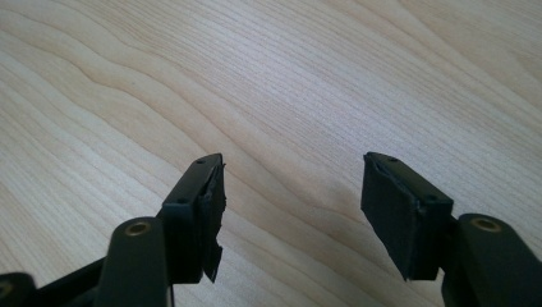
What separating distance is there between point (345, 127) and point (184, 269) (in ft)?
0.310

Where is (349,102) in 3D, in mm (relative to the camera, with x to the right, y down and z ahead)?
(38, -24, 135)

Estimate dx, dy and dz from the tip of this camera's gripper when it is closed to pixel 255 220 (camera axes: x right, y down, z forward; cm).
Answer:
(-1.6, 2.4, 1.3)

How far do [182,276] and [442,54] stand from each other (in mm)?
150

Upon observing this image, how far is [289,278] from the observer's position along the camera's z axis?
11.8 cm

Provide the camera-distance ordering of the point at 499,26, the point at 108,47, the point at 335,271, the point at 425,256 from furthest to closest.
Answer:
the point at 108,47 > the point at 499,26 > the point at 335,271 > the point at 425,256

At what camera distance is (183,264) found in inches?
2.74

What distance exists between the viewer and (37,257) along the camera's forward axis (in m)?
0.130

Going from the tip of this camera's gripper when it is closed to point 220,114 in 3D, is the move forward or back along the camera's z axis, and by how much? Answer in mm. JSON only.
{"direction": "forward", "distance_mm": 27}

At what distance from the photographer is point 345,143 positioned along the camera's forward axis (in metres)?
0.130

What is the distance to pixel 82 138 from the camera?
0.144 meters

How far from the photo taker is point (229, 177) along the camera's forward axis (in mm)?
131

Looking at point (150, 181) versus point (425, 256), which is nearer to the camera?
point (425, 256)

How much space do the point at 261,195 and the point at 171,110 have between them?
0.064 metres

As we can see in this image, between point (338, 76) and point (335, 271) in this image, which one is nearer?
point (335, 271)

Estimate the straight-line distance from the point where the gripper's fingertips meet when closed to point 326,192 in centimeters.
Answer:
2.4

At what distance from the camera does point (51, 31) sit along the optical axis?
16.5 centimetres

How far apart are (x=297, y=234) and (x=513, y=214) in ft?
0.301

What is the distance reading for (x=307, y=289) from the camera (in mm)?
116

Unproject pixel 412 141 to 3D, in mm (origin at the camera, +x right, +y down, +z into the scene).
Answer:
(65, -5, 128)

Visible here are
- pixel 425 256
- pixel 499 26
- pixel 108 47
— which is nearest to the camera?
pixel 425 256

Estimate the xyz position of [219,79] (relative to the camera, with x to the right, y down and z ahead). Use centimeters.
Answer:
(-2.7, -3.8, 14.5)

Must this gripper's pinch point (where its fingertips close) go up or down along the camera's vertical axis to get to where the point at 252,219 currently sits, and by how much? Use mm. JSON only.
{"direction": "down", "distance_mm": 23}

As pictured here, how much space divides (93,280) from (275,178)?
8.1cm

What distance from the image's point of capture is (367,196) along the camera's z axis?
0.096 meters

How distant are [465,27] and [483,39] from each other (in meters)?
0.010

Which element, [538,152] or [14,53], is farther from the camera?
[14,53]
